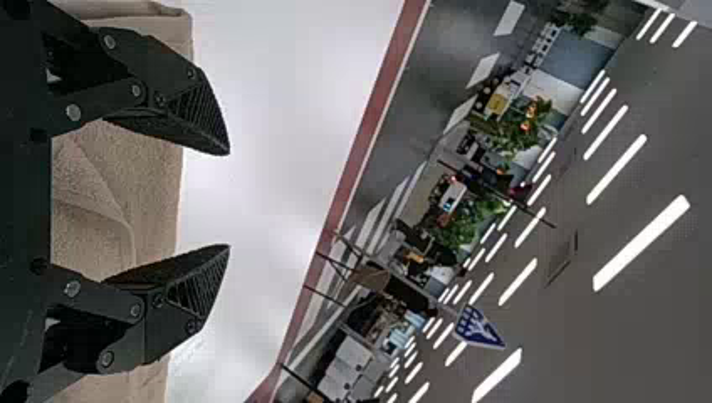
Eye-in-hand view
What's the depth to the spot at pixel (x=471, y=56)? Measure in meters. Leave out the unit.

5.23

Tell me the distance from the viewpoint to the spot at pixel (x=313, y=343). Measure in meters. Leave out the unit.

6.43

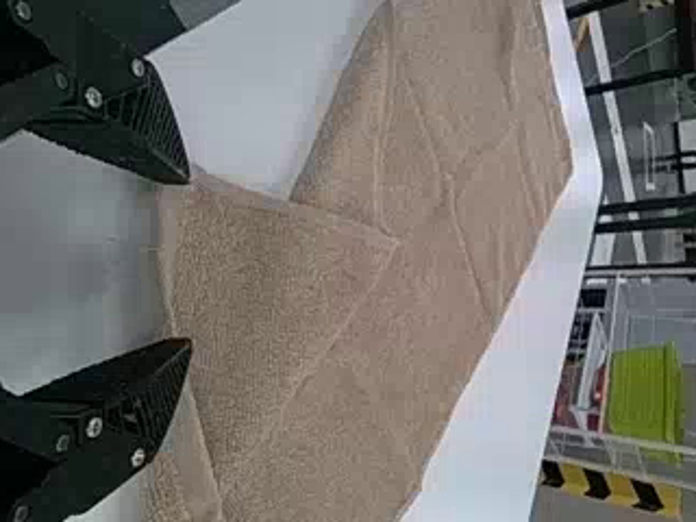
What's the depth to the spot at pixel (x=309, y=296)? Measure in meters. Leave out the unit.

0.29

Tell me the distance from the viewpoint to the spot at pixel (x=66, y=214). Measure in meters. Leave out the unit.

0.20

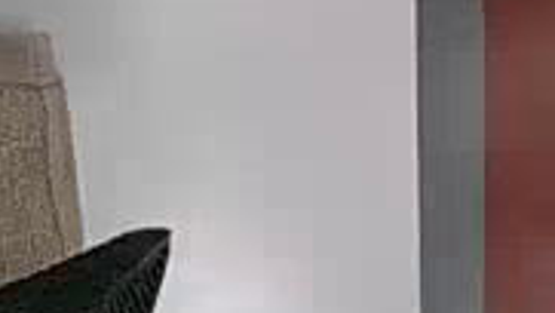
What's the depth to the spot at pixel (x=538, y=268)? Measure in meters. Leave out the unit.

2.68

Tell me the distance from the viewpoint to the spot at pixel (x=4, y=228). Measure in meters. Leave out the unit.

0.24

